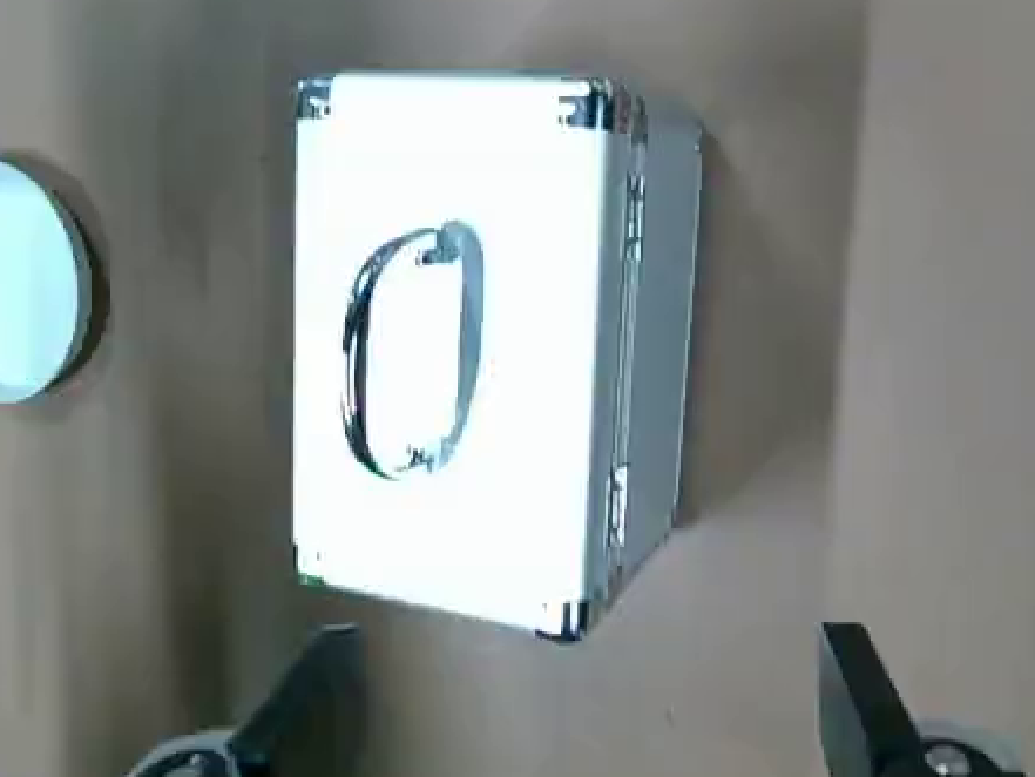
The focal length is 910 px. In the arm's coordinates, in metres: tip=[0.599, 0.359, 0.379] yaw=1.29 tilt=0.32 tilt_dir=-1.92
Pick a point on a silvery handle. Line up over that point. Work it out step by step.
Silvery handle: pixel (470, 357)
Spot straight below the gripper: (846, 363)
Error right in the image ≈ -0.145 m
Error up in the image ≈ 0.018 m
Image right, in the arm's axes = (cos(yaw), sin(yaw)) = (cos(1.29), sin(1.29)) = (0.277, 0.961)
Image up, in the arm's axes = (-sin(yaw), cos(yaw)) = (-0.961, 0.277)
Move = error right × image right + error up × image up = -0.145 × (0.277, 0.961) + 0.018 × (-0.961, 0.277) = (-0.057, -0.134) m
Goal = tip + move = (0.599, 0.359) + (-0.057, -0.134) = (0.542, 0.225) m
Distance to move = √((-0.057)² + (-0.134)²) = 0.146 m
Lined up already (within 0.02 m)? 0.146 ≥ 0.02, so no
